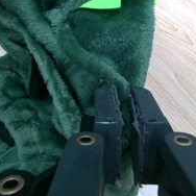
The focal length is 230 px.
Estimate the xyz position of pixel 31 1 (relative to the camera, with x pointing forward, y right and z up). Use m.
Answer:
(0.129, -0.038, 0.056)

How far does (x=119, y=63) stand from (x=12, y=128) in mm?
110

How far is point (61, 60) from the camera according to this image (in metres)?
0.118

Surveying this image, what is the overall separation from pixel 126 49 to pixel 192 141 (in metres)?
0.047

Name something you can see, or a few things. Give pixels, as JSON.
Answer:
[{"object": "garment", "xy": [37, 69]}]

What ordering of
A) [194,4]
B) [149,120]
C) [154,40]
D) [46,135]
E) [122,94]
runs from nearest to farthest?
[149,120] → [122,94] → [46,135] → [154,40] → [194,4]

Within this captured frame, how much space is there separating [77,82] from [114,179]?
0.054m

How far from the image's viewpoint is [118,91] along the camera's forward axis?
9.7 cm

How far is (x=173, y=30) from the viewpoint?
27.2 cm

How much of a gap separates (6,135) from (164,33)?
20.6 centimetres

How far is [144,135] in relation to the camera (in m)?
0.075

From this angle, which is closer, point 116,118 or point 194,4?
point 116,118

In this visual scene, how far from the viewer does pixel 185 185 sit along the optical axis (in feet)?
0.179

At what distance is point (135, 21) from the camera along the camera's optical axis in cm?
9.6

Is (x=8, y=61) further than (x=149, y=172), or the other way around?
(x=8, y=61)

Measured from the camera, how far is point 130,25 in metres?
0.097

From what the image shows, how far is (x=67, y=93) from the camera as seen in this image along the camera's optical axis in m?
0.119

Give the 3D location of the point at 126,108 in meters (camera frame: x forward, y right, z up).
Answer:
(0.096, 0.012, -0.004)
